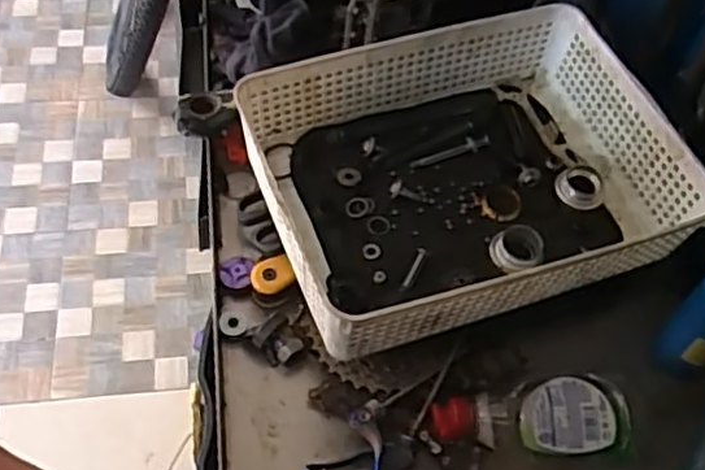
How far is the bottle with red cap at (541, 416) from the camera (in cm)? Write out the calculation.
Edge pixels: (429, 416), (630, 416)
Physical span: about 15.5 cm
Span in pixels = 630 - 429 = 201 px
Focal length: about 750 px
Distance from the camera = focal length * physical span / span in pixels = 750 * 15.5 / 201 = 57.8 cm
